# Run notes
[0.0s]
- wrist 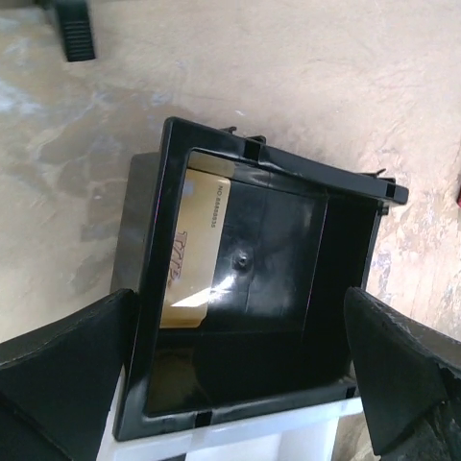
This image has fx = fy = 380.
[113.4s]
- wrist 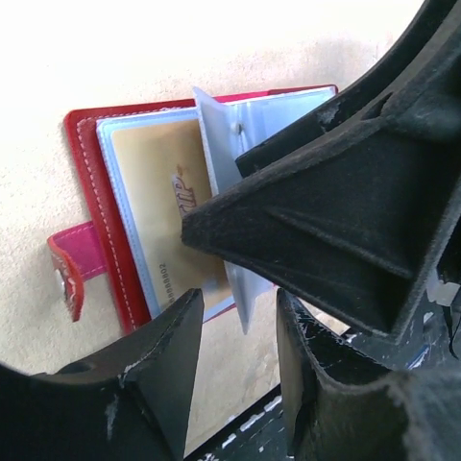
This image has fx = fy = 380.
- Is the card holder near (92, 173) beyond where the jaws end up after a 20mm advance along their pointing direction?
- Yes
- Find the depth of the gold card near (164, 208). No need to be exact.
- Around 162mm
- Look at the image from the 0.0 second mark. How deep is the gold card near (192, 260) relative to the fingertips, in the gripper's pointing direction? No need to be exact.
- Around 36mm
